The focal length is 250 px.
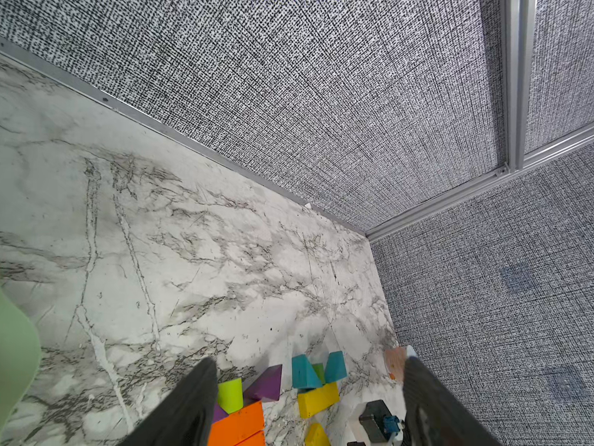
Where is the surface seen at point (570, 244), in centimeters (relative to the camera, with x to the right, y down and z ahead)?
(66.3, 4.8, 58.0)

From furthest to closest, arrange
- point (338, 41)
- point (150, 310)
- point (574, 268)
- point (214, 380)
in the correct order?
point (574, 268) > point (338, 41) > point (150, 310) > point (214, 380)

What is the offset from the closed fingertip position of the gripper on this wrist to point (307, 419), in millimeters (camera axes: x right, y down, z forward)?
(13, 224, 275)

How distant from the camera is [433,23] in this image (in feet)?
1.179

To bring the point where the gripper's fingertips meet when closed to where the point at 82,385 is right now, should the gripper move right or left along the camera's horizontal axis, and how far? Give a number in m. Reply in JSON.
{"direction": "left", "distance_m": 0.181}

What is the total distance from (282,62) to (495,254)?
0.705 meters

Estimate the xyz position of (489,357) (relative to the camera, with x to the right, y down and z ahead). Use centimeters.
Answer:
(49.4, 32.2, 61.8)

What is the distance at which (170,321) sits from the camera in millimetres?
280

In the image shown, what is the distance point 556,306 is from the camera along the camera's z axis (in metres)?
0.569

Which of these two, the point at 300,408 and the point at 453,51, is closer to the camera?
the point at 300,408

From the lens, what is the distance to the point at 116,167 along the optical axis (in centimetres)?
29.8

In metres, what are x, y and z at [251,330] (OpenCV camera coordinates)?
(-0.064, 0.144, 0.356)

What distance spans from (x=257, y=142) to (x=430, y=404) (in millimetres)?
458

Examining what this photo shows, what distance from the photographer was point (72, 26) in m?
0.287

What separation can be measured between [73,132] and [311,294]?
16.27 inches

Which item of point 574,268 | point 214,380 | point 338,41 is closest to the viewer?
point 214,380

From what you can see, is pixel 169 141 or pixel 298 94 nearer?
pixel 169 141

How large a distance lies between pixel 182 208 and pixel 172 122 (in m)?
0.145

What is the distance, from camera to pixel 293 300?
44.7 centimetres

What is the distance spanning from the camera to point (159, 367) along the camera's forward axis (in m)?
0.255

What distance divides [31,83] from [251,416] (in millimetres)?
412

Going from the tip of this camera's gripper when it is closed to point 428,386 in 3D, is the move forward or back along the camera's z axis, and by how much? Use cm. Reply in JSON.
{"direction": "back", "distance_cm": 2.1}

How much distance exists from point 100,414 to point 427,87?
0.599 m

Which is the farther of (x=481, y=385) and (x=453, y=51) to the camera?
(x=481, y=385)

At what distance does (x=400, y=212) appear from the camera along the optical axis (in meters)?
0.824

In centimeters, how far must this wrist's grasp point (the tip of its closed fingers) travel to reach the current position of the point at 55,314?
23.9

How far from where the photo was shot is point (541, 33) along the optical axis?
39.4cm
